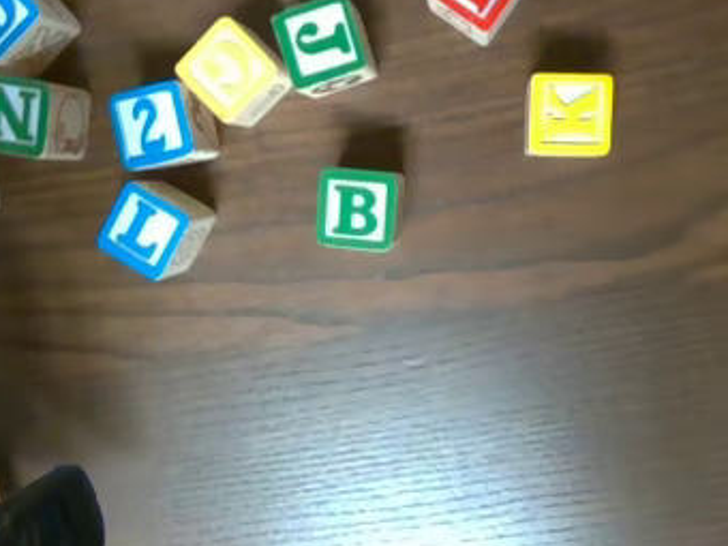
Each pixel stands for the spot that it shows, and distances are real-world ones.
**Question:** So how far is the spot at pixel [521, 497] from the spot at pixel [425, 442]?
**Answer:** 5.0 cm

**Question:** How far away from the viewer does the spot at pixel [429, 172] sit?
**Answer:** 29.5 cm

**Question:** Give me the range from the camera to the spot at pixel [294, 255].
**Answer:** 30.9 cm

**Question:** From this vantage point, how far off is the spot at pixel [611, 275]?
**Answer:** 28.8 cm

